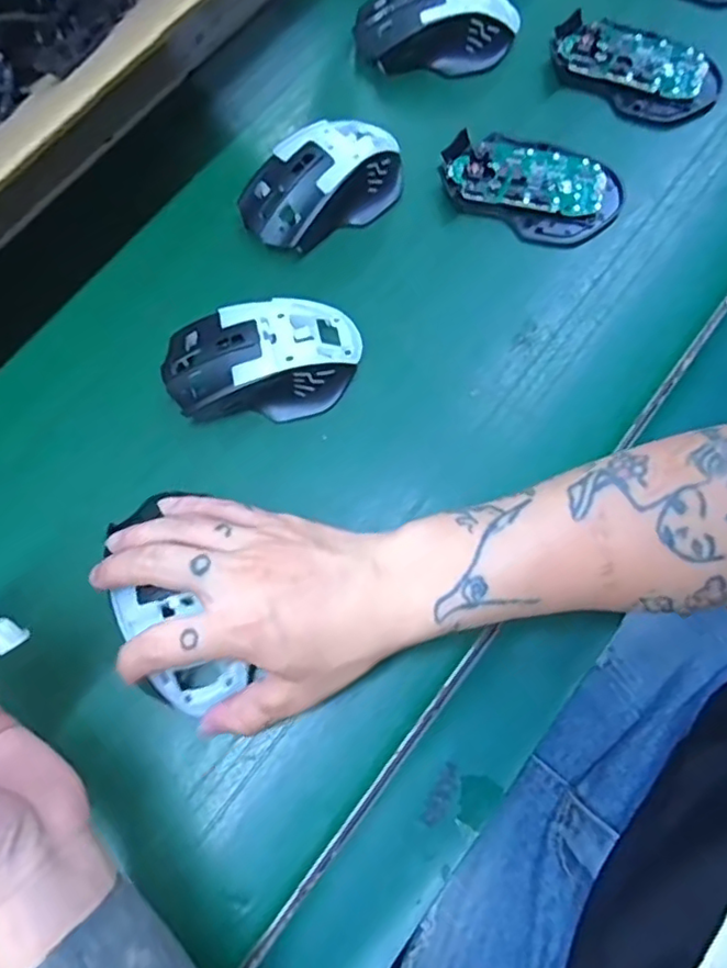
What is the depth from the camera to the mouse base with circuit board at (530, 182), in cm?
42.7
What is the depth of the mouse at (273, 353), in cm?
38.2
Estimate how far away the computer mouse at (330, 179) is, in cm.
41.9
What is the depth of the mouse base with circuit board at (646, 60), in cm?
45.0
